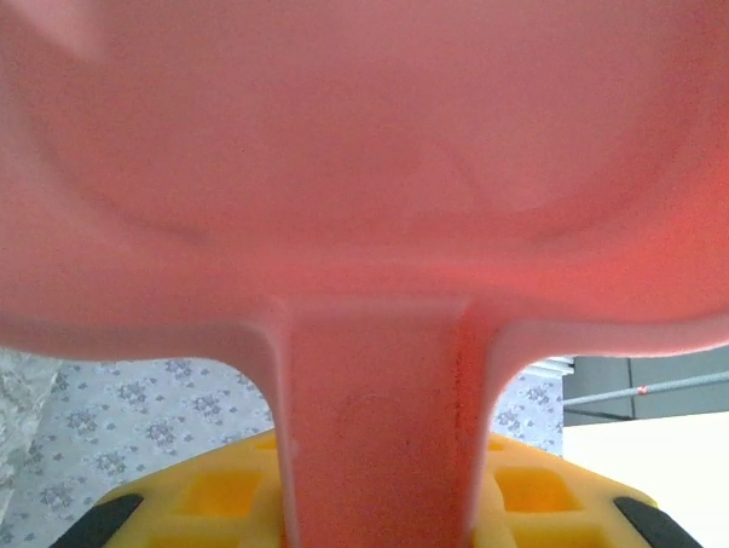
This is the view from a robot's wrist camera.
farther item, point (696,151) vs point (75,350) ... Point (696,151)
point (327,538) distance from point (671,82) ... 9cm
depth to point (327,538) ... 6cm
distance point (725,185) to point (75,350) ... 10cm
